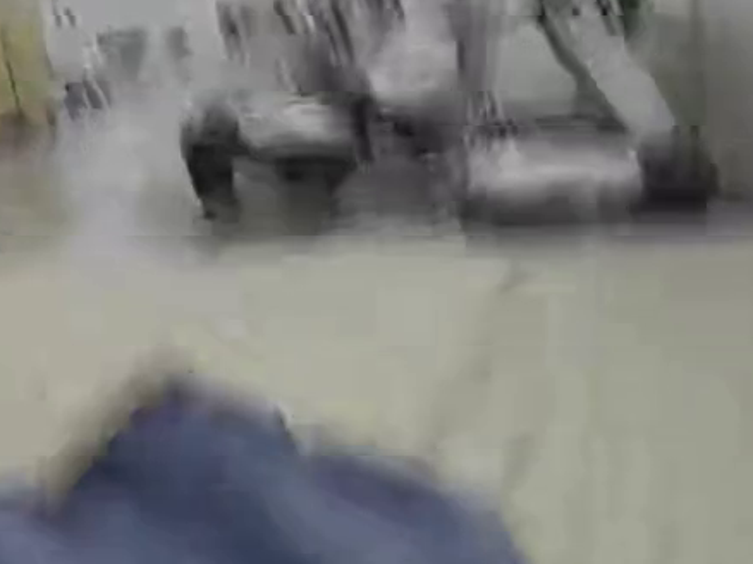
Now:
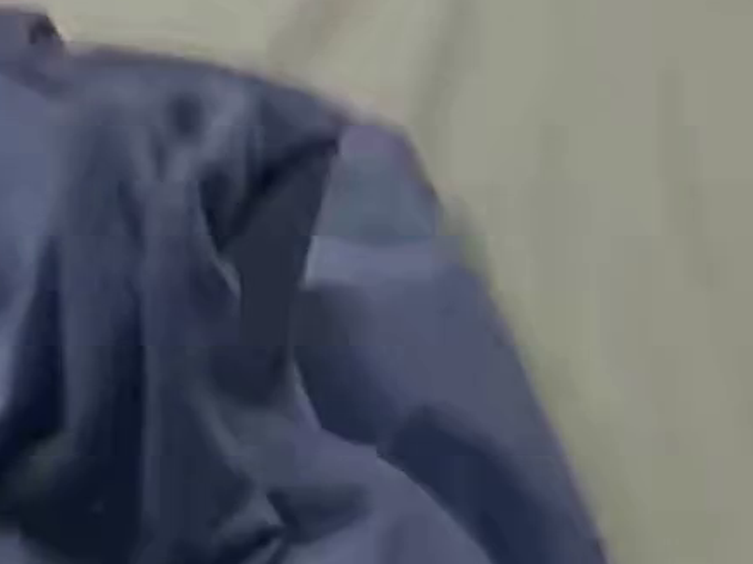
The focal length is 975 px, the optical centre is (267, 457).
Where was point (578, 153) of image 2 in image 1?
[604, 514]
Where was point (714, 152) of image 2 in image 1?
[687, 511]
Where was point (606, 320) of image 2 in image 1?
out of view
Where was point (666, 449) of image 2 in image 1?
out of view
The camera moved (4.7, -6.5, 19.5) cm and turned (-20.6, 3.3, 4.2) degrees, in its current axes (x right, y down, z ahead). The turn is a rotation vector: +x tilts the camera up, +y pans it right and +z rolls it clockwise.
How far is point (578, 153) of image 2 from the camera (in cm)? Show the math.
Same point in image 1: (604, 514)
Lens distortion: too large to triangulate
Depth ~ 28.8 cm
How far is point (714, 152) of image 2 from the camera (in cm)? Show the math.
Same point in image 1: (687, 511)
Lens distortion: too large to triangulate
Depth ~ 28.5 cm
